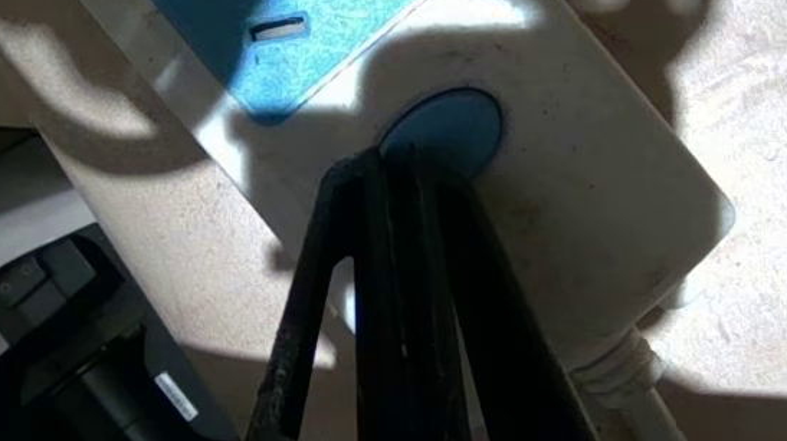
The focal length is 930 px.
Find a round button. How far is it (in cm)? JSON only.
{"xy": [445, 125], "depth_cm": 13.2}
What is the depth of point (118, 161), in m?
0.159
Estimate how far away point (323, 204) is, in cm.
12.3
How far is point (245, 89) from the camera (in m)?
0.137
